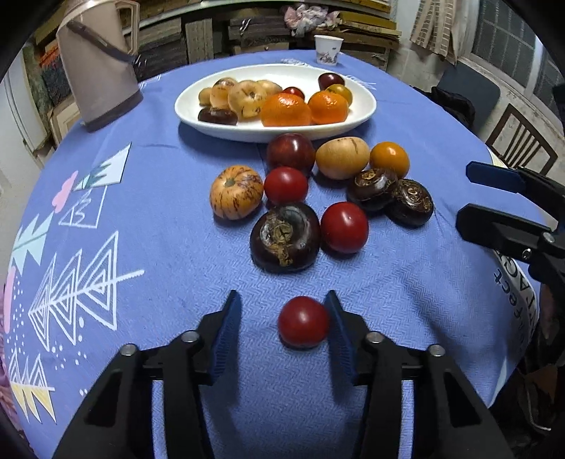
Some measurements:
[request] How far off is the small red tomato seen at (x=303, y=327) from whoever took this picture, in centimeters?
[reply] 9.9 centimeters.
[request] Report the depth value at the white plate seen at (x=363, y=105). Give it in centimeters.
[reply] 22.9 centimeters.
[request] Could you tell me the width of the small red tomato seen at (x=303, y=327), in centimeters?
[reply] 2.6 centimeters.
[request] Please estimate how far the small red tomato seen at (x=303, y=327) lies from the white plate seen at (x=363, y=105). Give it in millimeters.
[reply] 270 millimeters.
